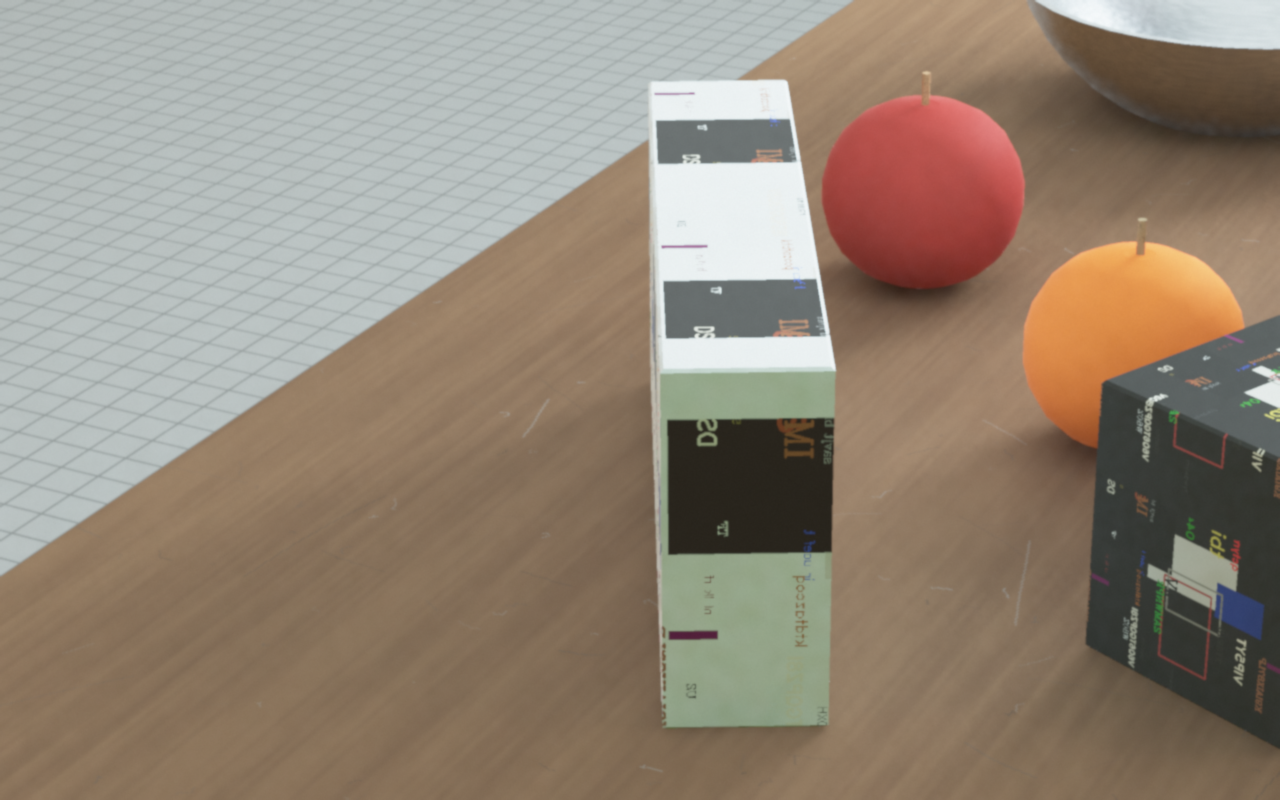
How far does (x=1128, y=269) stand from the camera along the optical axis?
81.7 centimetres

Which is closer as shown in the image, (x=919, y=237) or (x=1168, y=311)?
(x=1168, y=311)

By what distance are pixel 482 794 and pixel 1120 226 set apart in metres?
0.395

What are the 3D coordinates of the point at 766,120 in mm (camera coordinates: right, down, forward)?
(34, -76, 817)

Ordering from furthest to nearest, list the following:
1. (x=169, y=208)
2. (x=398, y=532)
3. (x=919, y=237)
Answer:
1. (x=169, y=208)
2. (x=919, y=237)
3. (x=398, y=532)

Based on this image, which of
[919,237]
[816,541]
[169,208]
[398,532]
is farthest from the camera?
[169,208]

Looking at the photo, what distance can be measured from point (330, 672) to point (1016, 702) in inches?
6.57

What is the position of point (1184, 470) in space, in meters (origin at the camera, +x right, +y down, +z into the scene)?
(0.127, 0.016, 0.697)

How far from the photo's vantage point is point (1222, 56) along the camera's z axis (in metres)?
1.017

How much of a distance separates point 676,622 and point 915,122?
274mm

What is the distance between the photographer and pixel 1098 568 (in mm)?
731

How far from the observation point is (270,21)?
3267mm

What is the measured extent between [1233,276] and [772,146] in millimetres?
222

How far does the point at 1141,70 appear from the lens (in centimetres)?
103.7

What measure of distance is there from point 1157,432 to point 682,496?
11.4 centimetres

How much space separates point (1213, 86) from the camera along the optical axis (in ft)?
3.378

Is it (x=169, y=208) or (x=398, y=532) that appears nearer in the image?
(x=398, y=532)

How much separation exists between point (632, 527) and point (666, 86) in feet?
0.423

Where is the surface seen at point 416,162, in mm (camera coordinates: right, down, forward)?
(-214, -227, 2868)

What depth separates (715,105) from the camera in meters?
0.828

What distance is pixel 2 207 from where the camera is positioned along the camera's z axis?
9.091 feet

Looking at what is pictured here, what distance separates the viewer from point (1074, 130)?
107.9cm
